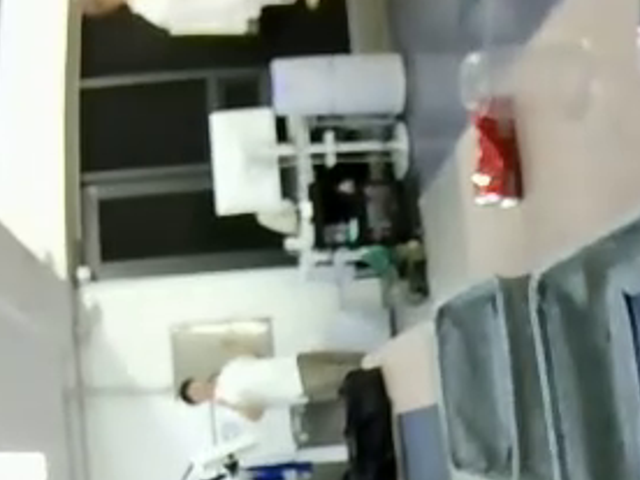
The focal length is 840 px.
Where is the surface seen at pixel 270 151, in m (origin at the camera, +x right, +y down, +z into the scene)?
(-0.315, -0.554, 5.325)

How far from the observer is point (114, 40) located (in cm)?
644.0

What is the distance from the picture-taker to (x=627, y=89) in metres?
0.69

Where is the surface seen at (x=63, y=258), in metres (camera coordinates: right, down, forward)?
(-1.776, 0.096, 5.753)

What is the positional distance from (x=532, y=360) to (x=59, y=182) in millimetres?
5524

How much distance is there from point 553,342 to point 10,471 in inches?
162.81

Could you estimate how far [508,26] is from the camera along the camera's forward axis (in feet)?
10.69

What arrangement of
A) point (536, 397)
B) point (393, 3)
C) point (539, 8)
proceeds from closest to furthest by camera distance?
point (536, 397) < point (539, 8) < point (393, 3)

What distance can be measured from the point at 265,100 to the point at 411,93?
1626 mm

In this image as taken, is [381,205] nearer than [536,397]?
No

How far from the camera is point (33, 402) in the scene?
4841mm

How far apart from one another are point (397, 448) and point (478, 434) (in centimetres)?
140.3

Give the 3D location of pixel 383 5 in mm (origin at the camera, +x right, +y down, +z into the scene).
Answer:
(410, -1610, 5699)

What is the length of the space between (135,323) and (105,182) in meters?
1.08

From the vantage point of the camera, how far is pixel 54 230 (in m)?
5.79

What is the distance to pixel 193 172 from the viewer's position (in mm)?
6188

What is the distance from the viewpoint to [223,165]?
5.31 metres

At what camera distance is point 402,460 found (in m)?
2.37

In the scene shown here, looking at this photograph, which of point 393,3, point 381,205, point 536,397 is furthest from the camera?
point 393,3

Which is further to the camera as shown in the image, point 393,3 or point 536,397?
point 393,3

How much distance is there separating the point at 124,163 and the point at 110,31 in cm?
112.4

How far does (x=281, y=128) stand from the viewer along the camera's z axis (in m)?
5.36
